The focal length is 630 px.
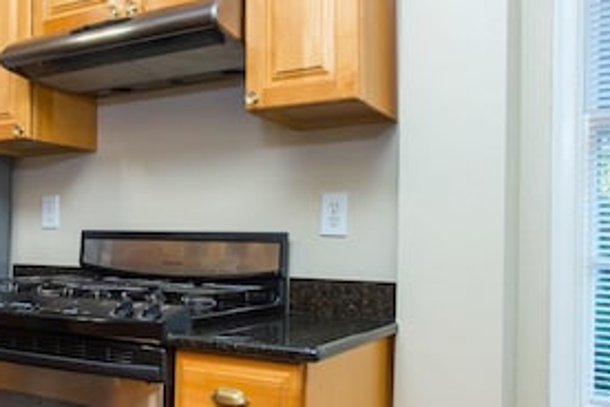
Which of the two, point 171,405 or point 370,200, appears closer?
point 171,405

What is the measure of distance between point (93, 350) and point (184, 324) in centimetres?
24

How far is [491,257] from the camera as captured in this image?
170cm

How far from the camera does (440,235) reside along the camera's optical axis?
175 centimetres

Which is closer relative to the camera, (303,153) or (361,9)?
(361,9)

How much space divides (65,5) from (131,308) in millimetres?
1154

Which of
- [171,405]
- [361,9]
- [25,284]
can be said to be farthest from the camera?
[25,284]

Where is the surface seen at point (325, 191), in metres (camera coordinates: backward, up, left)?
(-2.03, 0.03, -0.05)

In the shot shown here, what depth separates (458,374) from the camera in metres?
1.71

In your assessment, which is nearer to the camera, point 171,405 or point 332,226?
point 171,405

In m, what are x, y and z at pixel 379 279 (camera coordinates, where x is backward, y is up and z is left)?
(-1.93, -0.23, -0.21)

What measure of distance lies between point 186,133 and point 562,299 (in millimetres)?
1314

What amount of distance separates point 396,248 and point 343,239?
0.17 metres

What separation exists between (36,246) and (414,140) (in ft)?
5.32

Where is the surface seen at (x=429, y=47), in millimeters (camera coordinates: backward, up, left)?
(-1809, 416, -324)

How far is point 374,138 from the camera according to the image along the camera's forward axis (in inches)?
78.0

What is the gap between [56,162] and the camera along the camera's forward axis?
252cm

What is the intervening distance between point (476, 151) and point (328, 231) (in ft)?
1.67

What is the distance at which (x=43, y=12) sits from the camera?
6.94ft

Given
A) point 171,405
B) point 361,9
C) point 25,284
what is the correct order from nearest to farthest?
point 171,405
point 361,9
point 25,284

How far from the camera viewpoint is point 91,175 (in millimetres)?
2443

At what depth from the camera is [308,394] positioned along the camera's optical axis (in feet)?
4.29

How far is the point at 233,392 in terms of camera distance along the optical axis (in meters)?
1.34
